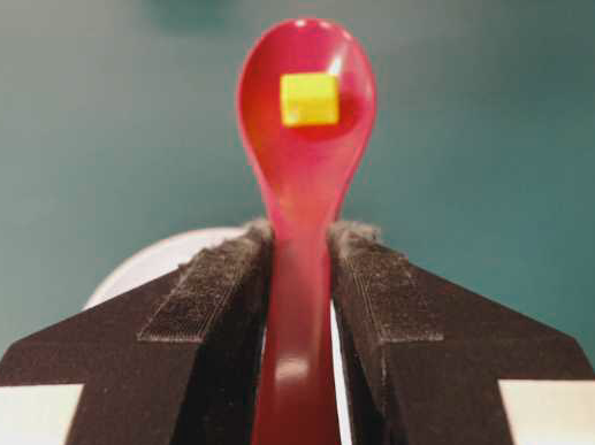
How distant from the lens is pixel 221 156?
527 millimetres

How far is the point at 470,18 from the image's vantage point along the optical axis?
60.4 centimetres

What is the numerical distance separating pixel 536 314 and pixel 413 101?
0.601 feet

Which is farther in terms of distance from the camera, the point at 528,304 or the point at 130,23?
the point at 130,23

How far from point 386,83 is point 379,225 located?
0.413 ft

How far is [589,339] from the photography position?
46.6 cm

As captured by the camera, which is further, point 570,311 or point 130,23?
point 130,23

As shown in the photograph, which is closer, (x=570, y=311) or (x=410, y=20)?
(x=570, y=311)

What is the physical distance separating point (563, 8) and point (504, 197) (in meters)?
0.201

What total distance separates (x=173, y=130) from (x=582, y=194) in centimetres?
29.3

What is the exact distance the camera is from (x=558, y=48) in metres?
0.591

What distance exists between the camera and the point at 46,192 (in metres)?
0.506

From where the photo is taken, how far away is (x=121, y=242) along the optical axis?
0.489 metres

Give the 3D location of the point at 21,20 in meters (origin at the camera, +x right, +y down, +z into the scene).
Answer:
(-0.215, -0.158, 0.584)

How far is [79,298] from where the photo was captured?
468mm

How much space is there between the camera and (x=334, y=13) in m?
0.602

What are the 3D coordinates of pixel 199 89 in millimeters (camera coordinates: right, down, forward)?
(-73, -99, 557)
